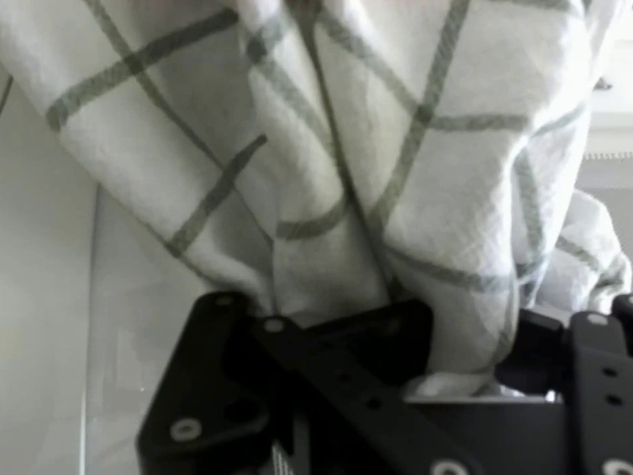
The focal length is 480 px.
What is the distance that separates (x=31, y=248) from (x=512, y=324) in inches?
5.54

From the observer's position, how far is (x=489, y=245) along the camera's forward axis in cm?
11.7

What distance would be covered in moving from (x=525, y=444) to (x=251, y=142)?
3.68 inches

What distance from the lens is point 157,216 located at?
12.2cm

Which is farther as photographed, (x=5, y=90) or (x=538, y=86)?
(x=5, y=90)

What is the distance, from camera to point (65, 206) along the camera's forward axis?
0.155m

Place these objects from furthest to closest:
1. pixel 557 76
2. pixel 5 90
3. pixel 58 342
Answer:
pixel 5 90, pixel 58 342, pixel 557 76

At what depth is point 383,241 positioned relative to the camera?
0.128m

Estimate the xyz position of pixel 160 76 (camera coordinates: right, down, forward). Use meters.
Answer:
(-0.039, -0.041, 0.123)

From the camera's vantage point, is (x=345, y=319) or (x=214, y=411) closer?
(x=214, y=411)

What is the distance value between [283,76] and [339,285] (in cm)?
5.6

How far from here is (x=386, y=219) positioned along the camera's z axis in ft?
0.412

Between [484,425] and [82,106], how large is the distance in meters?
0.111

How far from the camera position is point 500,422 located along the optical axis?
0.089 metres

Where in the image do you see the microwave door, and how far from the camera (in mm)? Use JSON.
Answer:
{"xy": [14, 297], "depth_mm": 143}

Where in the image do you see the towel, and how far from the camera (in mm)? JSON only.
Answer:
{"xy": [326, 165], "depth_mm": 121}

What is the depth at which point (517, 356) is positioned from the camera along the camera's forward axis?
12.8 centimetres

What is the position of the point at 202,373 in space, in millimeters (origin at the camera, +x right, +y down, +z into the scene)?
(-23, 28, 98)

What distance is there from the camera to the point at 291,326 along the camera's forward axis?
115 millimetres
